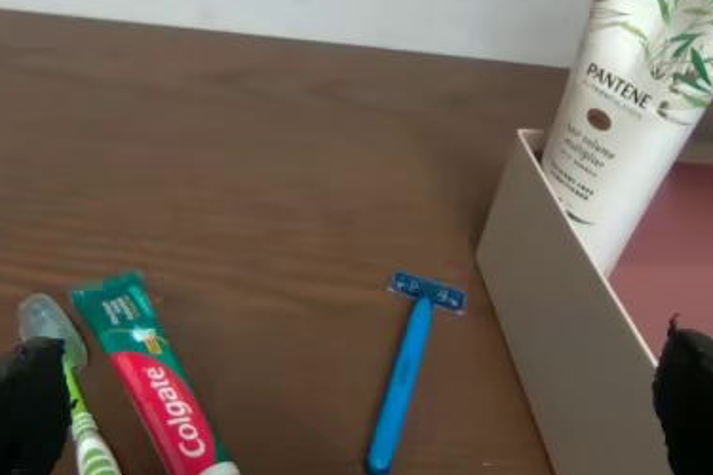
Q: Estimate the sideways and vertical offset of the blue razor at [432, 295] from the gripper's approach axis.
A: right by 1.7in / down by 5.7in
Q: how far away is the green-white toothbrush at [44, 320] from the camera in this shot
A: about 10.2in
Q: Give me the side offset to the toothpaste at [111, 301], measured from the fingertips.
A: left by 4.4in
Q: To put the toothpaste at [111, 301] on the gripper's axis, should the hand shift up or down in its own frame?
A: down
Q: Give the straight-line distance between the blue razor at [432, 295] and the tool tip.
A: about 9.7in
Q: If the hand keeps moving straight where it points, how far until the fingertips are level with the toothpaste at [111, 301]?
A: about 6.2in
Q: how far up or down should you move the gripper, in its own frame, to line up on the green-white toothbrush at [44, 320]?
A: down by 4.2in
